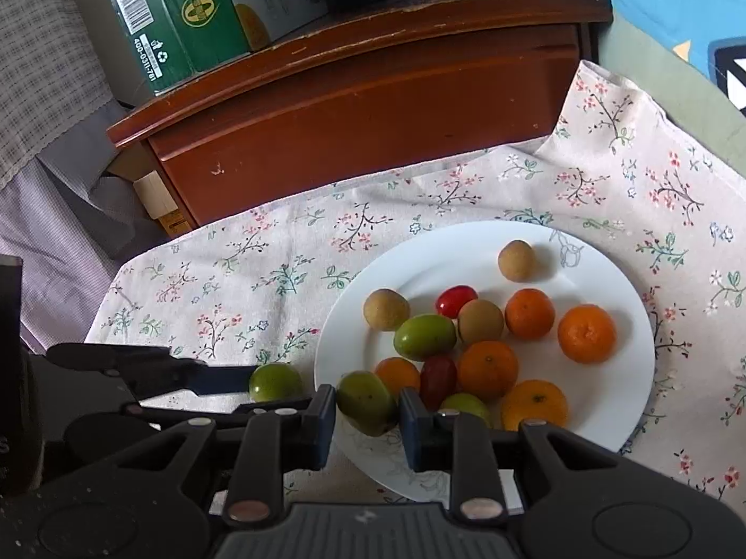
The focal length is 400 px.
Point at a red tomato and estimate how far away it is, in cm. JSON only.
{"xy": [439, 375], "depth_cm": 20.4}
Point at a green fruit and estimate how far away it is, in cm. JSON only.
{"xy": [424, 337], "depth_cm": 21.8}
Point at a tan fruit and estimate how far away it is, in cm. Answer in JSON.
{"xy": [480, 320], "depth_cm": 21.5}
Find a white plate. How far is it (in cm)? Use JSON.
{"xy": [607, 396], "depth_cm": 17.5}
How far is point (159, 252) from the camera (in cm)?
42.6
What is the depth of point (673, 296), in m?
0.207
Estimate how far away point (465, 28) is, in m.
0.253
